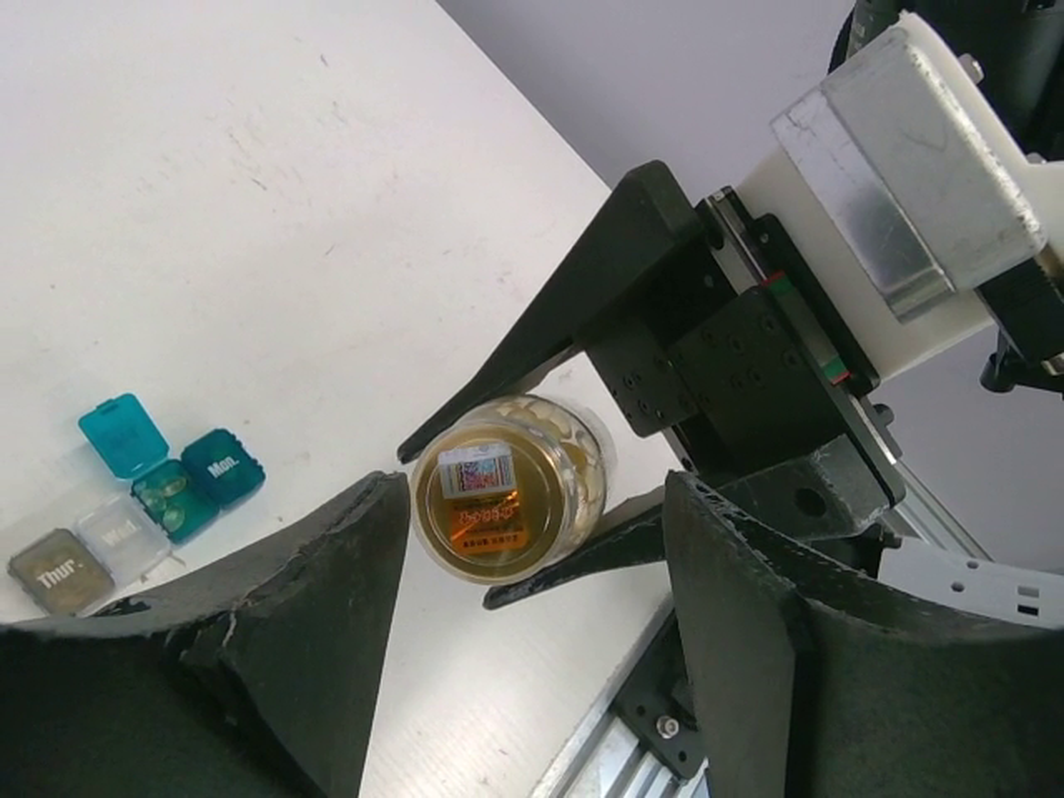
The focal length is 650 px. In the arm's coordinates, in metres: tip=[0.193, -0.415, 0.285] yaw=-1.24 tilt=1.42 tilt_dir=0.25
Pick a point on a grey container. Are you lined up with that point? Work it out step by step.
Grey container: pixel (59, 571)
Spot straight below the gripper: (526, 490)
Gap right in the image ≈ -0.127 m
Gap up in the image ≈ 0.022 m (measured parallel to the ground, though from here the point appears below the landing spot)
Image right, in the arm's axes = (cos(yaw), sin(yaw)) = (cos(-1.24), sin(-1.24)) = (0.325, -0.946)
Image up, in the arm's axes = (-sin(yaw), cos(yaw)) = (0.946, 0.325)
Move = gap right × image right + gap up × image up = -0.127 × (0.325, -0.946) + 0.022 × (0.946, 0.325) = (-0.020, 0.127) m
Goal = tip + move = (0.193, -0.415) + (-0.020, 0.127) = (0.173, -0.288) m
Distance to move = √((-0.020)² + 0.127²) = 0.129 m
Lined up (within 0.02 m)? 0.129 ≥ 0.02, so no
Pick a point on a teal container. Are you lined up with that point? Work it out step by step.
Teal container: pixel (175, 492)
Spot straight below the gripper: (526, 490)
Gap right in the image ≈ -0.089 m
Gap up in the image ≈ 0.068 m
Image right, in the arm's axes = (cos(yaw), sin(yaw)) = (cos(-1.24), sin(-1.24)) = (0.325, -0.946)
Image up, in the arm's axes = (-sin(yaw), cos(yaw)) = (0.946, 0.325)
Move = gap right × image right + gap up × image up = -0.089 × (0.325, -0.946) + 0.068 × (0.946, 0.325) = (0.035, 0.106) m
Goal = tip + move = (0.193, -0.415) + (0.035, 0.106) = (0.228, -0.309) m
Distance to move = √(0.035² + 0.106²) = 0.112 m
Lined up (within 0.02 m)? 0.112 ≥ 0.02, so no
